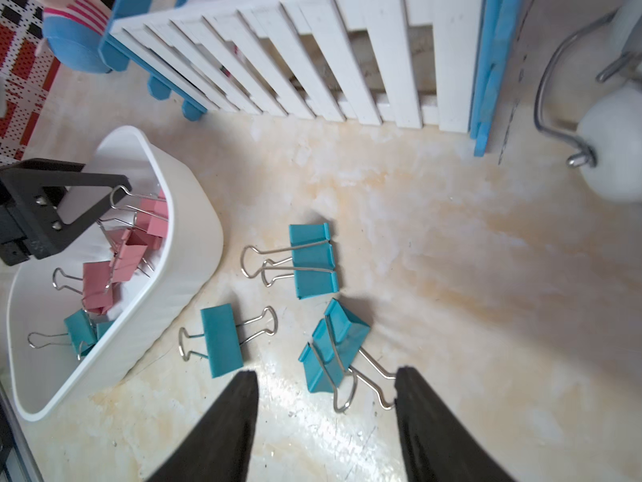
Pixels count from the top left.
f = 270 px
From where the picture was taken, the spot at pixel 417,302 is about 178 mm away.
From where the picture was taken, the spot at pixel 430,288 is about 176 mm away.
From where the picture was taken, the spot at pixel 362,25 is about 130 mm away.
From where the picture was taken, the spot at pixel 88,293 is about 291 mm away.
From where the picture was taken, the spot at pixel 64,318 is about 307 mm away.
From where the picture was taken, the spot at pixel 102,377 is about 252 mm away.
